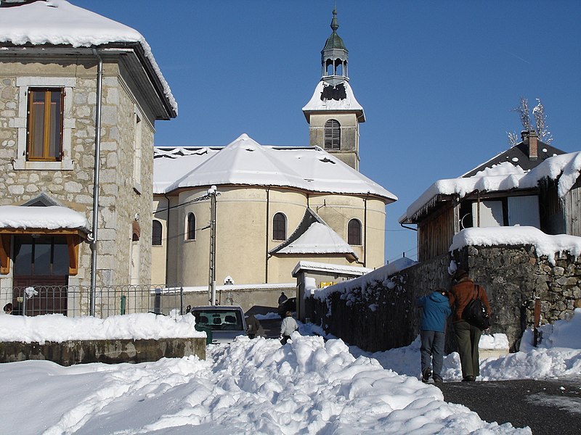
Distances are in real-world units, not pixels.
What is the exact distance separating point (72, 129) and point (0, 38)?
2.46 meters

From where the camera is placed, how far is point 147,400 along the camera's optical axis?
911 centimetres

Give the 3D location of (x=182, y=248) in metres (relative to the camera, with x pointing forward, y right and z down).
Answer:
(46.50, -6.37, 1.82)

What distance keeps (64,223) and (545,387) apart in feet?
34.1

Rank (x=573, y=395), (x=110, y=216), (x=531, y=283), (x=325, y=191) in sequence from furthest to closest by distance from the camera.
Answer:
(x=325, y=191) > (x=110, y=216) > (x=531, y=283) > (x=573, y=395)

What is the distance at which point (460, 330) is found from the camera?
11.7m

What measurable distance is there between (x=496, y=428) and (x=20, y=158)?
13678 millimetres

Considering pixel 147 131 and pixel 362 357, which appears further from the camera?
pixel 147 131

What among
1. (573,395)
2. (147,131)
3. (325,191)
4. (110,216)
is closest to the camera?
(573,395)

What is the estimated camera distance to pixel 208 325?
1844 centimetres

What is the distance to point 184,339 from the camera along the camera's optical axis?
12562 mm

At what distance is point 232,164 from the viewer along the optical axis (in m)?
47.6

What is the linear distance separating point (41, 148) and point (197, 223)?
28.6m

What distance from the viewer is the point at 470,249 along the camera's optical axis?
1465 cm

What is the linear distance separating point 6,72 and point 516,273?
11.8 metres

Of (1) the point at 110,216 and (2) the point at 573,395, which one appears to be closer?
(2) the point at 573,395

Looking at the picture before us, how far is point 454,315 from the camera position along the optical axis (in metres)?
11.8

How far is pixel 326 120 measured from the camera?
63906 mm

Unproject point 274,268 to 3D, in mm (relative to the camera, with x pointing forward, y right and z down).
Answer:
(45219, -939, 2941)

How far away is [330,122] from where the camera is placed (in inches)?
2518

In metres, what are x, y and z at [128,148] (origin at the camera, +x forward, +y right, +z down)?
(18.89, -3.90, -1.66)

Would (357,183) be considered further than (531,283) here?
Yes

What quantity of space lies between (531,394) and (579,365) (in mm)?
2650
